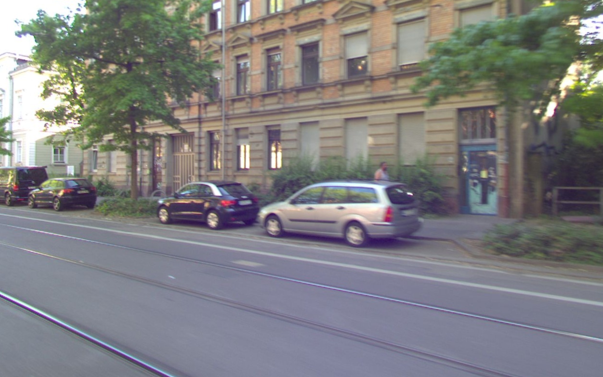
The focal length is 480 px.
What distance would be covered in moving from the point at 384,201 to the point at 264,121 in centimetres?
1105

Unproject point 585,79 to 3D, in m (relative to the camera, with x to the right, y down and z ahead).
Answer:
(5.51, -2.07, 9.65)

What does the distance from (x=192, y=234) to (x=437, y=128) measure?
9037 mm

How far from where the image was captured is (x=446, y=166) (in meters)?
16.7

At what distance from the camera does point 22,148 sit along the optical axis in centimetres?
3845

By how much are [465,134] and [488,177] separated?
6.13 ft

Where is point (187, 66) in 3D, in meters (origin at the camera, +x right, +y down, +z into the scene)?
(-4.45, -4.63, 18.24)

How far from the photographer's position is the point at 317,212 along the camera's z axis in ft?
38.5

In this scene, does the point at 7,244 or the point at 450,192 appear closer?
the point at 7,244

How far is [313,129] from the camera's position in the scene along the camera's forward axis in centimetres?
2049

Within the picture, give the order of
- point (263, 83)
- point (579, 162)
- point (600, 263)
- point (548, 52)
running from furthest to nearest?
point (263, 83), point (579, 162), point (548, 52), point (600, 263)

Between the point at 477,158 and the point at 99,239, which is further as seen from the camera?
the point at 477,158

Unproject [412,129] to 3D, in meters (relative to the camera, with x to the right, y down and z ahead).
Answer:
(4.02, -2.10, 17.72)

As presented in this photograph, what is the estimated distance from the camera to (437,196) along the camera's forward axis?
15599mm

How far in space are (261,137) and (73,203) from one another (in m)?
8.76

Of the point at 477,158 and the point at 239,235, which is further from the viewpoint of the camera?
the point at 477,158

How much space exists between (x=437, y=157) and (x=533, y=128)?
3347 mm

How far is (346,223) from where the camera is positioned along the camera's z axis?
36.8 ft

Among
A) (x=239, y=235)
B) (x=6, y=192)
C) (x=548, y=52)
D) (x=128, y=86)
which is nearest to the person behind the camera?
(x=548, y=52)

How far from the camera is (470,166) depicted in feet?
58.3

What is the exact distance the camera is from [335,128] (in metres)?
19.5

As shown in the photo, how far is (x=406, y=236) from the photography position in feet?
35.9

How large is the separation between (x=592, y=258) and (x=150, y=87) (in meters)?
16.1
